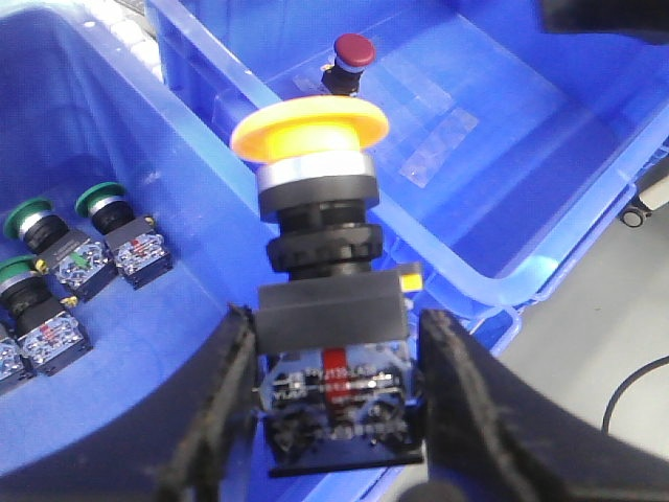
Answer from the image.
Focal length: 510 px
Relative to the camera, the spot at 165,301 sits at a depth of 389 mm.
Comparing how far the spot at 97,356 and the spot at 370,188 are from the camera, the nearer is the spot at 370,188.
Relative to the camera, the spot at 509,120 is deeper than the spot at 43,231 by 208 mm.
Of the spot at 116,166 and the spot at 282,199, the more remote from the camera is the spot at 116,166.
